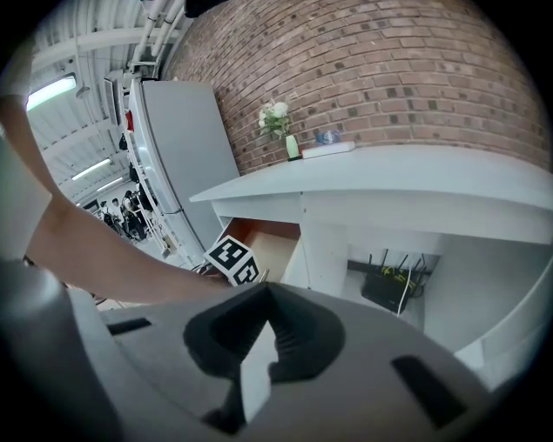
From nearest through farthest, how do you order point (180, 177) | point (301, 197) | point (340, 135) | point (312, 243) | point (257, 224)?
point (301, 197) → point (312, 243) → point (257, 224) → point (340, 135) → point (180, 177)

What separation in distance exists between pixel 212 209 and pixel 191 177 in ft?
0.770

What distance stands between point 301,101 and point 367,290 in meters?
1.099

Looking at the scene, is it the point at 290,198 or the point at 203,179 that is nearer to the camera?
the point at 290,198

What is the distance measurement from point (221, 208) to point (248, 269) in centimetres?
22.7

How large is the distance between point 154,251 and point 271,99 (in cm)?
281.0

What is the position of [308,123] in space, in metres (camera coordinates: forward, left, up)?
(0.576, -0.169, 0.500)

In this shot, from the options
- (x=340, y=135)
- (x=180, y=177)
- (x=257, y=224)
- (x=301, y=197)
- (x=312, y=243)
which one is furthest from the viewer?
(x=180, y=177)

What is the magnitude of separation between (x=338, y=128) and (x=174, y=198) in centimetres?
90.1

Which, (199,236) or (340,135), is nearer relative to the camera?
(340,135)

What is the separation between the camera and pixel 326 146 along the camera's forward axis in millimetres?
389

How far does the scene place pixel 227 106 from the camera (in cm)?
74.5

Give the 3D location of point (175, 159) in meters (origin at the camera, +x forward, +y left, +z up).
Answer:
(0.568, 0.547, 0.337)

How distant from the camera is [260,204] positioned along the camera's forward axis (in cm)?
25.7

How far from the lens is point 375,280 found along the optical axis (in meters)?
0.659

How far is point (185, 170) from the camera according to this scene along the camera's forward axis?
0.625 meters

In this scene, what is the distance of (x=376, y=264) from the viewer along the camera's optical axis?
27.30 inches

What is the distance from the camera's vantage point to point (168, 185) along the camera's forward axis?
55.7 cm

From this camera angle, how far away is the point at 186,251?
40.25 inches

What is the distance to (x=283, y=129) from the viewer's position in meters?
0.593

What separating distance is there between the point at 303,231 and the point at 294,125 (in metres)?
0.655

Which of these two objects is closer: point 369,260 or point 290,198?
point 290,198

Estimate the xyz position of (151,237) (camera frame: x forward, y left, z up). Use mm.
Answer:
(2575, 3217, -445)
